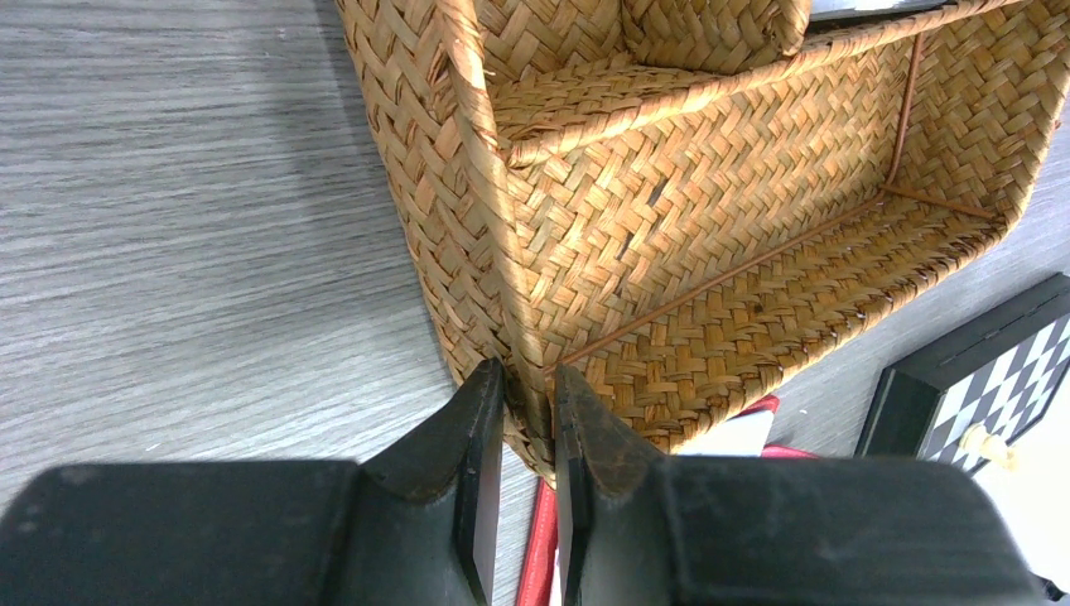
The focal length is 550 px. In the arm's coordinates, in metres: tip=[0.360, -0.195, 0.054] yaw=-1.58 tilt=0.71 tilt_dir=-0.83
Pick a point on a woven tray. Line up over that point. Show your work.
Woven tray: pixel (674, 221)
Where the gripper would land: (463, 321)
Gap right in the image: about 0.088 m
Gap up in the image: about 0.022 m
Image right, in the arm's axes = (cos(yaw), sin(yaw)) = (cos(-1.58), sin(-1.58)) = (-0.009, -1.000)
Image up, in the arm's axes = (-sin(yaw), cos(yaw)) = (1.000, -0.009)
Move = gap right * image right + gap up * image up = 0.088 * (-0.009, -1.000) + 0.022 * (1.000, -0.009) = (0.021, -0.088) m
Goal = tip + move = (0.360, -0.195) + (0.021, -0.088) = (0.381, -0.283) m
Distance to move = sqrt(0.021^2 + (-0.088)^2) = 0.090 m
Lined up to begin with (within 0.02 m)? 0.090 >= 0.02, so no
